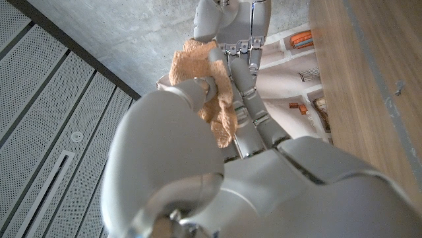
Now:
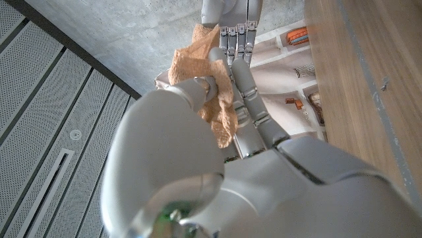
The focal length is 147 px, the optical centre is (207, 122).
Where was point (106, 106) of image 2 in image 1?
[108, 109]
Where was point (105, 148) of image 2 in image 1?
[105, 149]
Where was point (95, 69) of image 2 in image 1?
[98, 72]
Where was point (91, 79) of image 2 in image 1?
[94, 82]
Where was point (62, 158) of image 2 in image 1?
[62, 160]
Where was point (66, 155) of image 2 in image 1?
[67, 156]
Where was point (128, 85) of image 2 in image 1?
[131, 88]
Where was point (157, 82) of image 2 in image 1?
[159, 85]
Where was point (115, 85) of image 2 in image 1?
[118, 88]
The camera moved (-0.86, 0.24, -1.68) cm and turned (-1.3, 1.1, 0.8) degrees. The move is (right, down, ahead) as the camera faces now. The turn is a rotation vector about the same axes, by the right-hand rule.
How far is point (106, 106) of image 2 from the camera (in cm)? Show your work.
In image 1: (108, 109)
Lens distortion: small
Without the rotation = (108, 109) rotated by (1.3, -1.1, -0.8) degrees = (103, 107)
Parallax in x = 103 - 106 = -3 px, too small to triangulate
Depth: about 131.8 cm
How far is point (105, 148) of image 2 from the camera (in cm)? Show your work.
In image 1: (105, 149)
Lens distortion: small
Without the rotation = (105, 149) rotated by (1.3, -1.1, -0.8) degrees = (102, 147)
Parallax in x = 102 - 105 = -3 px, too small to triangulate
Depth: about 129.2 cm
